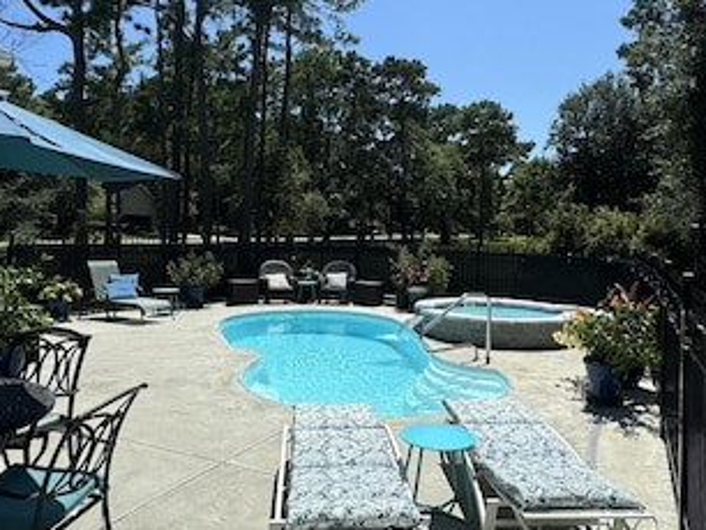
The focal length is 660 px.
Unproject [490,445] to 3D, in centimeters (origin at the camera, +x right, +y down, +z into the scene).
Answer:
(84, 109, 406)

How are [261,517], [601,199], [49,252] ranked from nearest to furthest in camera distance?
[261,517], [49,252], [601,199]

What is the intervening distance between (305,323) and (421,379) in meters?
3.99

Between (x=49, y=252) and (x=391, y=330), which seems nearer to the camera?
(x=391, y=330)

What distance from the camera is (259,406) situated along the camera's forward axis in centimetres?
639

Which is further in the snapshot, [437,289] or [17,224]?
[17,224]

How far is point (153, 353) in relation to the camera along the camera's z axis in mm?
8743

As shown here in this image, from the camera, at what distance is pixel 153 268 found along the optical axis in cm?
1648

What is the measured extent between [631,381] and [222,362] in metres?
4.67

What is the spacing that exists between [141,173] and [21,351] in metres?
1.79

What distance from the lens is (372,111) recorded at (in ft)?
115

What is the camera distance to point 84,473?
3.45m

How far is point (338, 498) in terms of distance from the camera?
11.0 feet

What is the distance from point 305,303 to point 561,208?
9.66m

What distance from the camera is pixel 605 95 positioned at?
30578 mm

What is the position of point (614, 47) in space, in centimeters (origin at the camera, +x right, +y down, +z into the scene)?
(762, -635, 1836)

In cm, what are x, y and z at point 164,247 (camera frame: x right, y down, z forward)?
(-467, -49, 1695)

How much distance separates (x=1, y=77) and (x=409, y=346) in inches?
765

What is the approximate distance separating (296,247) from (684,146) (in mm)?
9969

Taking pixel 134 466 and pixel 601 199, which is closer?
pixel 134 466

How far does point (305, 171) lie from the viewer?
27.4 meters

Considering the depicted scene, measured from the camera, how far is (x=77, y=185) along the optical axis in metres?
22.8

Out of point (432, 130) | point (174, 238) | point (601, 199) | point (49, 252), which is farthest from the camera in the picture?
point (432, 130)
